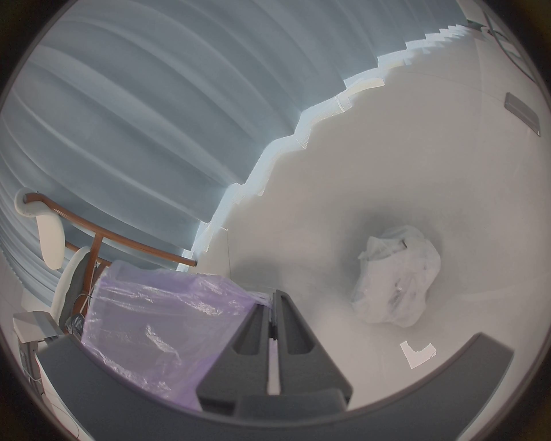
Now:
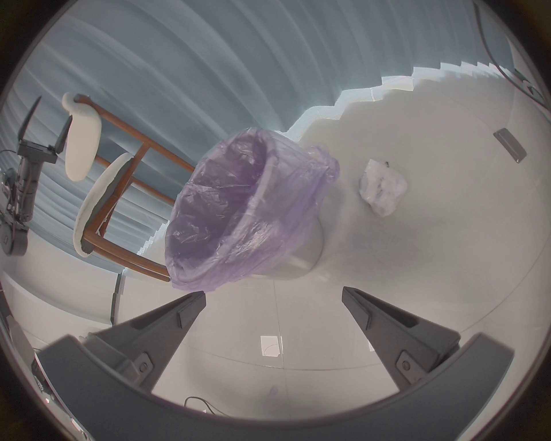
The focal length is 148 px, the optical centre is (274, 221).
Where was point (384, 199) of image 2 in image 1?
[405, 307]
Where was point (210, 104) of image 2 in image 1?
[149, 176]
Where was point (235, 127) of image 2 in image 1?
[186, 193]
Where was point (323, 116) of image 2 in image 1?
[285, 152]
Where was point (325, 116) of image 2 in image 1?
[288, 150]
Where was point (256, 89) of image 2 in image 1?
[190, 144]
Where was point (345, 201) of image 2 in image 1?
[334, 298]
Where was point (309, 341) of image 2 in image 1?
out of view
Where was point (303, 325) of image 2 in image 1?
out of view
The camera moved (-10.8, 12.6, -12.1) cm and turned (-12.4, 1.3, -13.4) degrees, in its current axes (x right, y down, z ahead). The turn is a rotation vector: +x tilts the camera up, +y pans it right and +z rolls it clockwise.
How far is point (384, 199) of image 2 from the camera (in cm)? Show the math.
Same point in image 1: (405, 307)
Lens distortion: too large to triangulate
Depth ≈ 24.4 cm
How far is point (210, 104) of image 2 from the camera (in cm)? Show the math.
Same point in image 1: (149, 176)
Lens distortion: too large to triangulate
Depth ≈ 42.7 cm
